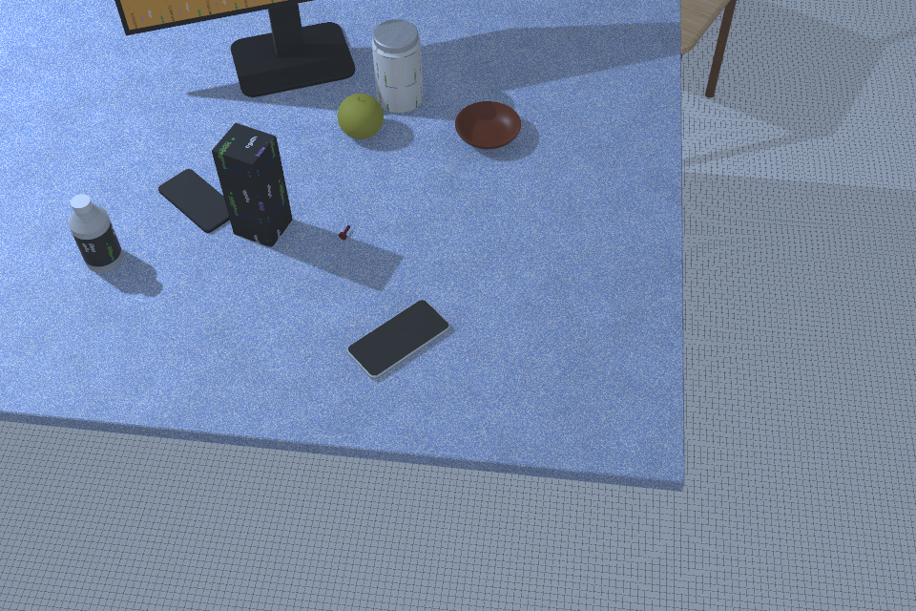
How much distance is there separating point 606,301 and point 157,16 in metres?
0.942

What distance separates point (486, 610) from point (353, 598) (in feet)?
0.951

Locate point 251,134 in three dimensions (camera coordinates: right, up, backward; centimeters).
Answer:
(-32.1, 26.6, -164.9)

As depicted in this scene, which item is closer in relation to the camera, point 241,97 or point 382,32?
point 382,32

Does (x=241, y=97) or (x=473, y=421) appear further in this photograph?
(x=241, y=97)

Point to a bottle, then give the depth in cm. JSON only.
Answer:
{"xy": [94, 235], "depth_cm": 166.7}

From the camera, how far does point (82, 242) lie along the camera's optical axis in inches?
66.04

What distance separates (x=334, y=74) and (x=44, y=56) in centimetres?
57.5

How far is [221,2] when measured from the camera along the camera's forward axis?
1904mm

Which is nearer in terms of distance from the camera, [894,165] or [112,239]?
[112,239]

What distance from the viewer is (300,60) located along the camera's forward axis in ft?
6.684

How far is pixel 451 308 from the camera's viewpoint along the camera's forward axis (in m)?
1.682

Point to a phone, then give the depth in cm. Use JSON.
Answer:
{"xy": [196, 200], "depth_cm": 182.0}

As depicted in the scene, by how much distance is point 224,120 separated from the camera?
195.2 centimetres

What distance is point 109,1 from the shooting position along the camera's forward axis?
217.1cm

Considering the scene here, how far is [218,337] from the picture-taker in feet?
5.421

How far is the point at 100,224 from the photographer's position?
166.5 cm

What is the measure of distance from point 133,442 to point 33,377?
98.1 centimetres

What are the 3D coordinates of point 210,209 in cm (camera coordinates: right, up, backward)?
(-42.1, 16.3, -180.6)
